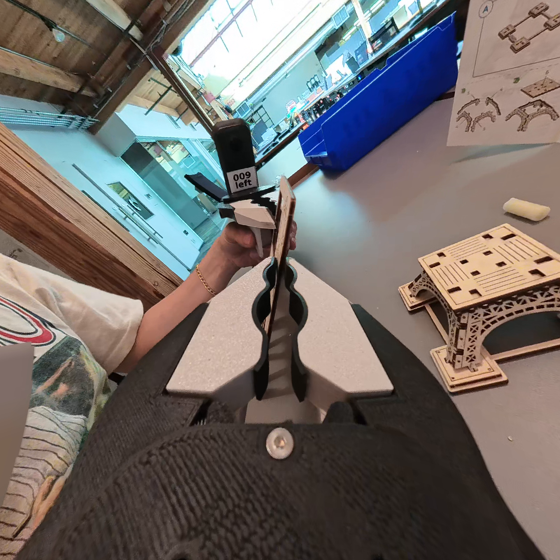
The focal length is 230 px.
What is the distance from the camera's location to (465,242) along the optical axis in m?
0.138

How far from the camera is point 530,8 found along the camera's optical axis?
18.0cm

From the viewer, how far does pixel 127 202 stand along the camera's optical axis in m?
4.251

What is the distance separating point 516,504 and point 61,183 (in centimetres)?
110.6

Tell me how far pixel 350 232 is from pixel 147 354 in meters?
0.280

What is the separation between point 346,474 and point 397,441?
0.044ft

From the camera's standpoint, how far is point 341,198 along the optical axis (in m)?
0.407

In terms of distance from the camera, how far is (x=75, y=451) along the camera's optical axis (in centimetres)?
23.6

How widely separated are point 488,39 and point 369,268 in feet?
0.724

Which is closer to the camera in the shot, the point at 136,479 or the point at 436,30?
the point at 136,479

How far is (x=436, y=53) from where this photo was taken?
421 millimetres

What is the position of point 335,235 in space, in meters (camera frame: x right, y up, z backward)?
(0.077, 0.062, -0.324)

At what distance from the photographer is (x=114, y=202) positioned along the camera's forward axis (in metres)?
3.945

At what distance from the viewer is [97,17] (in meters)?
3.332

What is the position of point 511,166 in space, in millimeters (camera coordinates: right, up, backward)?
(208, 102, -211)

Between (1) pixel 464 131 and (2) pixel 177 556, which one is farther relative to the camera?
(1) pixel 464 131

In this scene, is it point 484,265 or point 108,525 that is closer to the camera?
point 108,525
